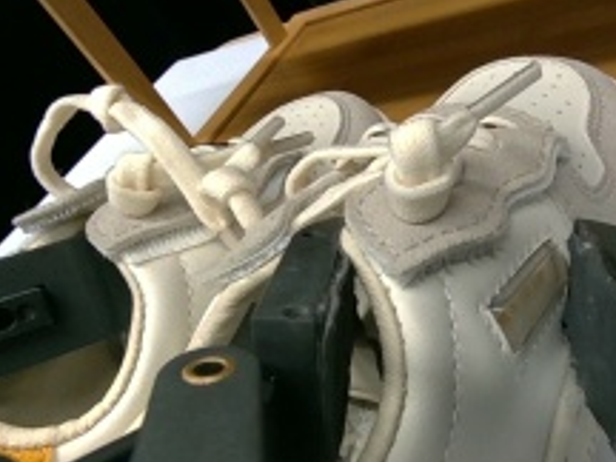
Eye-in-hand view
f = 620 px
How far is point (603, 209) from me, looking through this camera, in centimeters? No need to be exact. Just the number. 11
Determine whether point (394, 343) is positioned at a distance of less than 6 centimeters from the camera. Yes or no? no
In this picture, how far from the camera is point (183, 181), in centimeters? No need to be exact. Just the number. 12
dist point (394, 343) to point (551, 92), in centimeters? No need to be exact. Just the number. 8
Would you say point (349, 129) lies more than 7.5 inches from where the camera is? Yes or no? no
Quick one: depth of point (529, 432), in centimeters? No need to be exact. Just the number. 9
